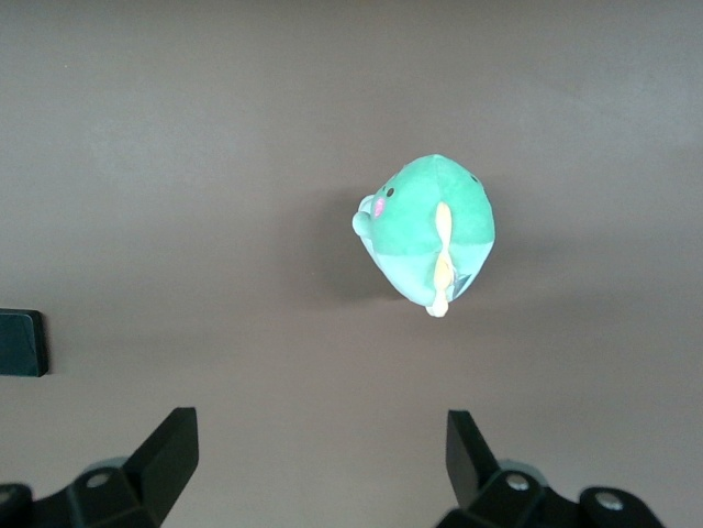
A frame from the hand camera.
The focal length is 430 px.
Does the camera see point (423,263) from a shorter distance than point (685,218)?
Yes
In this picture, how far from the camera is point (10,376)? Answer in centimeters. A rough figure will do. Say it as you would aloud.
Fifty-four centimetres
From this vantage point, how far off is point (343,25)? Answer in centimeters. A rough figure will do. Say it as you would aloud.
Forty-six centimetres
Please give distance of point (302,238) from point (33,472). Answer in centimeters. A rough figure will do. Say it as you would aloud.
Forty-nine centimetres
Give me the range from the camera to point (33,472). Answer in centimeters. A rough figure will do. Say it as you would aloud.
Fifty-seven centimetres
